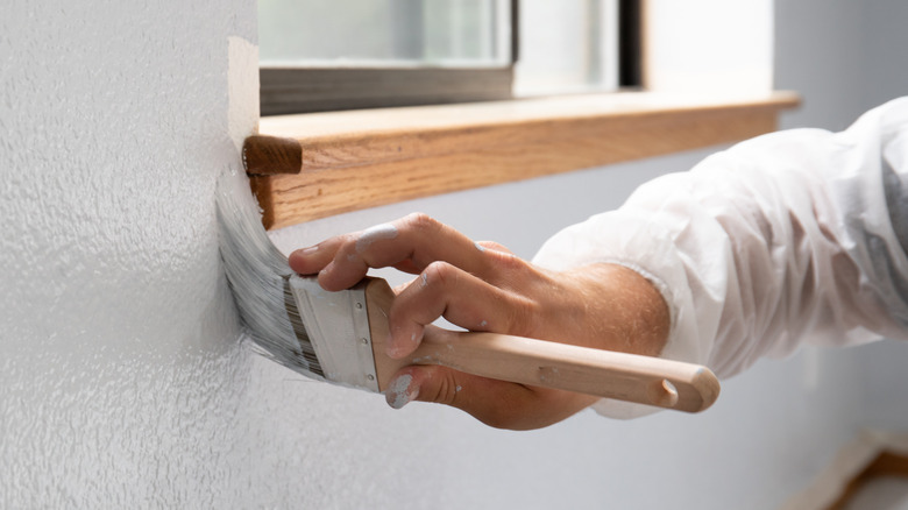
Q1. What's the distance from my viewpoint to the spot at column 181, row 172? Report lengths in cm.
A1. 65.2 centimeters

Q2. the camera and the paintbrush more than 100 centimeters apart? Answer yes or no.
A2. No

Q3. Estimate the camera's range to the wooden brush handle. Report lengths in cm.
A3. 60.1 centimeters

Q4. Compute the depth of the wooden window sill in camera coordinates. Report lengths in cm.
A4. 88.6 centimeters

